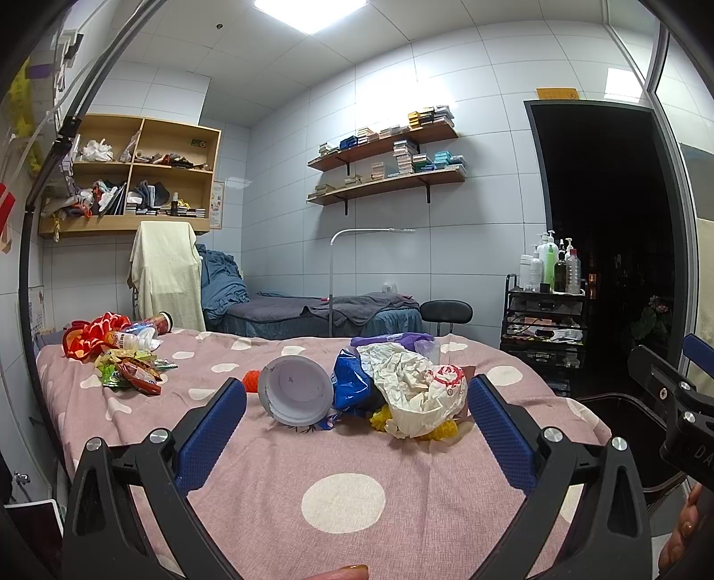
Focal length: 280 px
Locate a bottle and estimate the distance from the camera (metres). [134, 339], 0.614 m
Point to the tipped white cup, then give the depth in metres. [294, 395], 0.346 m
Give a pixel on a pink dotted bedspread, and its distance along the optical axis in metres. [343, 495], 0.184 m
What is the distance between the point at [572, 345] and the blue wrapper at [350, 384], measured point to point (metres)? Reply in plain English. The distance is about 0.828 m.
